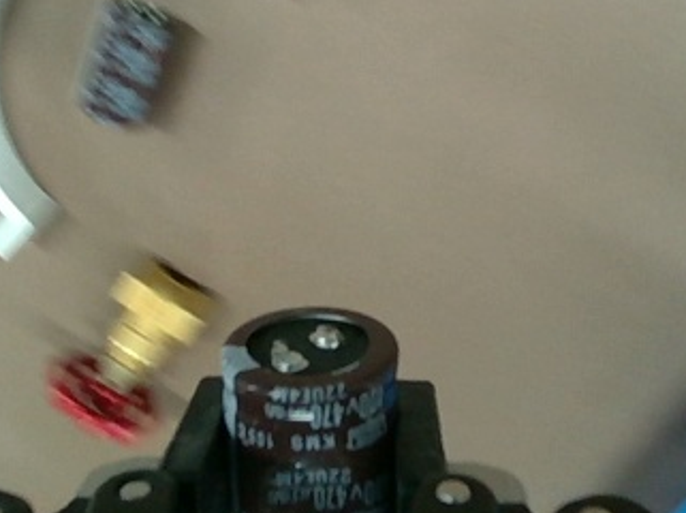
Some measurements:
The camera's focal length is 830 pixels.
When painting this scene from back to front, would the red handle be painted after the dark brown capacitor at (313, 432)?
no

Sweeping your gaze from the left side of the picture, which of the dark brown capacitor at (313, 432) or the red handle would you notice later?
the dark brown capacitor

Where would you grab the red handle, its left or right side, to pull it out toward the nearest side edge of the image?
left

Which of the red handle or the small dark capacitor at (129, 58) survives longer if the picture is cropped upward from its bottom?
the small dark capacitor

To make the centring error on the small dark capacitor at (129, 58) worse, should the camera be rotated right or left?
right

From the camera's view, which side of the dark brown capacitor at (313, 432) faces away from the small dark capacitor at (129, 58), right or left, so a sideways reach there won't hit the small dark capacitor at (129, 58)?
right

